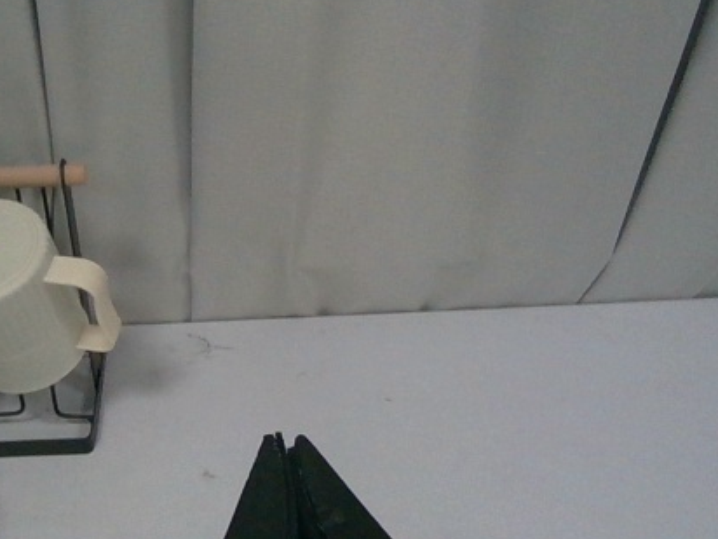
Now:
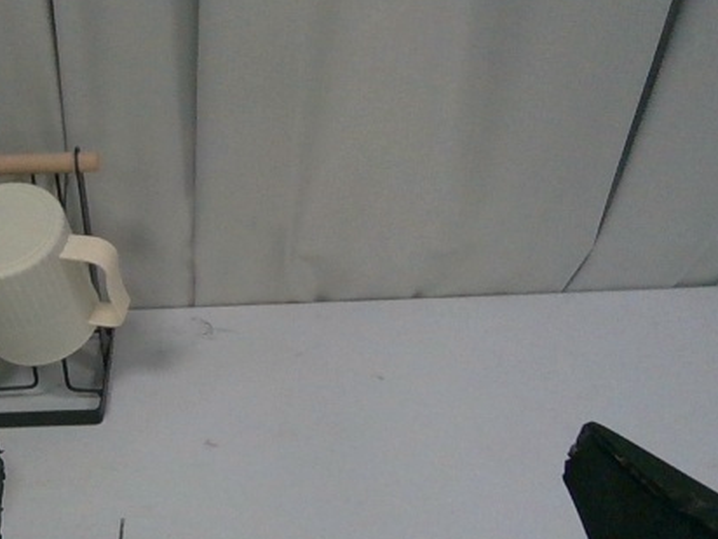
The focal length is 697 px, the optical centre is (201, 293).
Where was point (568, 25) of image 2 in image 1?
[589, 24]
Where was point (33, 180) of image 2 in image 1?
[18, 194]
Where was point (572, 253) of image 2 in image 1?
[588, 264]
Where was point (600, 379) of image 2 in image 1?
[621, 399]
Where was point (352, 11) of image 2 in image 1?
[358, 10]
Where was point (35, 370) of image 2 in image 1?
[21, 397]
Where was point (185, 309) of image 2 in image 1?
[181, 324]
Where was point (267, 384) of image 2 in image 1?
[268, 407]
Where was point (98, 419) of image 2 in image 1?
[88, 448]
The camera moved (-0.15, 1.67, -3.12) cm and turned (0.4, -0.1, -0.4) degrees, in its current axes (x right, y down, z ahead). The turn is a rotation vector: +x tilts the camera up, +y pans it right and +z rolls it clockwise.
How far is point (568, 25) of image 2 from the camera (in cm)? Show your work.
Same point in image 1: (589, 24)
Lens distortion: small
With the camera's turn undone = (589, 24) rotated by (-0.4, 0.1, 0.4) degrees = (591, 32)
Parallax in x = 591 - 568 = 23 px
Pixels from centre = 591 - 201 = 390 px
Depth = (focal length * move right - pixels from centre * move ahead) / parallax = (697 * (-0.15) - 390 * (-3.12)) / 23 = (-104.55 - (-1216.8)) / 23 = 1112.25 / 23 = 48.4 cm
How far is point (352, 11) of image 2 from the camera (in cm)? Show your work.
Same point in image 1: (358, 10)
Lens distortion: small
With the camera's turn undone = (358, 10) rotated by (-0.4, 0.1, 0.4) degrees = (361, 17)
Parallax in x = 361 - 352 = 9 px, too small to triangulate
Depth: about 47.0 cm
